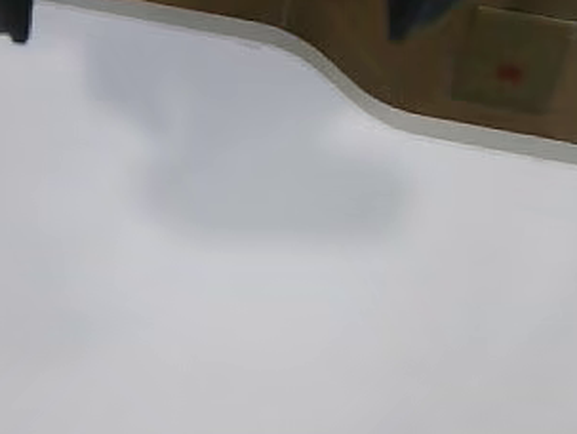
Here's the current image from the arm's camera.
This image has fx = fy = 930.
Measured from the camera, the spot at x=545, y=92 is 1259 mm away.
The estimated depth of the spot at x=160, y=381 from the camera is 445 mm.
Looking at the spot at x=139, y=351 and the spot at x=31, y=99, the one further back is the spot at x=139, y=351.
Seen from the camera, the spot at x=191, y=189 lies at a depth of 385 mm.
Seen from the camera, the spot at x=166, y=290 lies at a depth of 415 mm.
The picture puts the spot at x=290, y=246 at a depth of 398 mm.
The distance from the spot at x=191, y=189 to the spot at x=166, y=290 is 55 mm.
